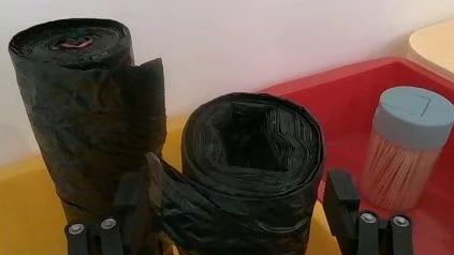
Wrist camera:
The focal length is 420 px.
> How far should the jaws open to grab the grey-blue lid?
(1) 2 centimeters
(2) 5 centimeters
2
> Which object has the greater depth, the slimmer black roll near x=236, y=211 or the grey-blue lid?
(1) the slimmer black roll
(2) the grey-blue lid
2
> Tell me the distance from the viewpoint to the garbage bag near x=96, y=107.
(1) 26 centimeters
(2) 16 centimeters
(3) 9 centimeters
(4) 6 centimeters
2
